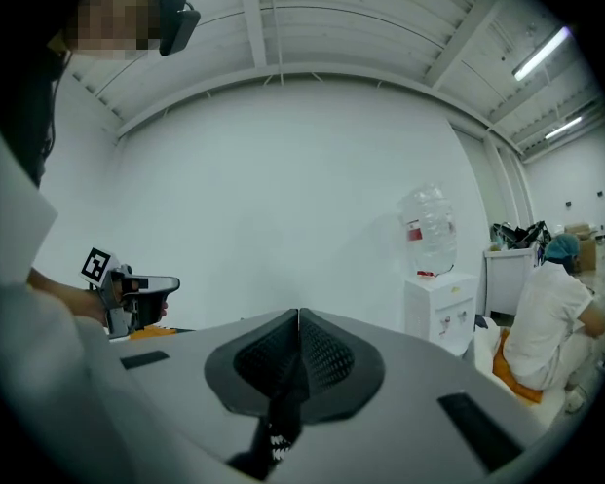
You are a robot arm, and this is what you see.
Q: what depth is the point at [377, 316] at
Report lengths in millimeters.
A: Roughly 821 mm.
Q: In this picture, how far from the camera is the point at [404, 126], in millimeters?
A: Estimated at 1015 mm.
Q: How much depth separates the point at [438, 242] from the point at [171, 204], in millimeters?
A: By about 334 mm.
